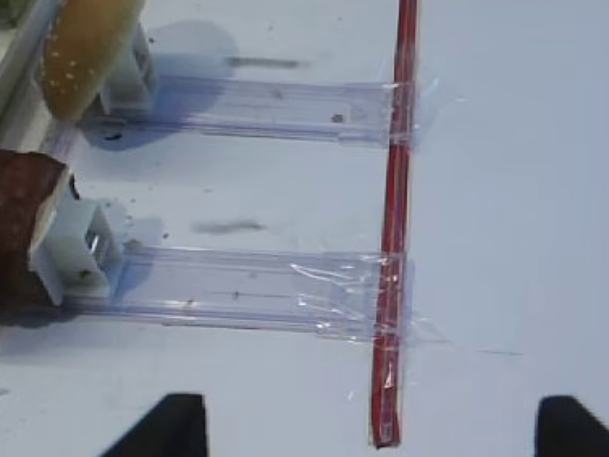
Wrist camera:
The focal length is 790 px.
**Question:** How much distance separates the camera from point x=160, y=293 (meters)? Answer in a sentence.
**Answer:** In this image, the depth of point x=160, y=293 is roughly 0.344 meters.

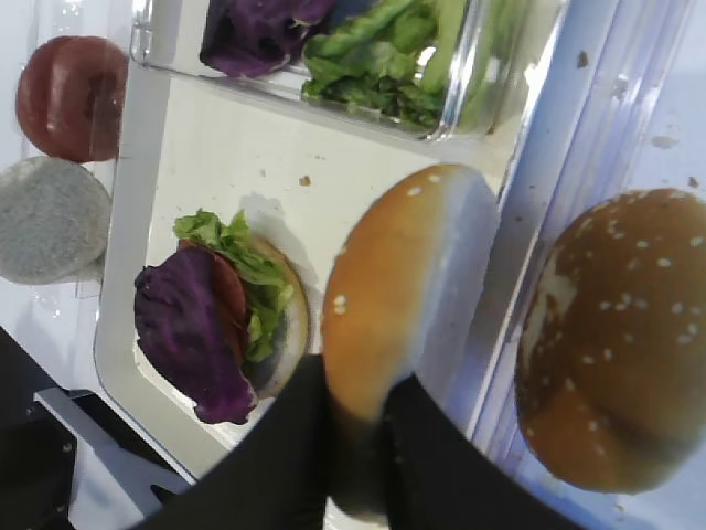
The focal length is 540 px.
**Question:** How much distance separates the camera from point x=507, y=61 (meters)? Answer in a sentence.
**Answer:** In this image, the depth of point x=507, y=61 is roughly 0.209 meters.

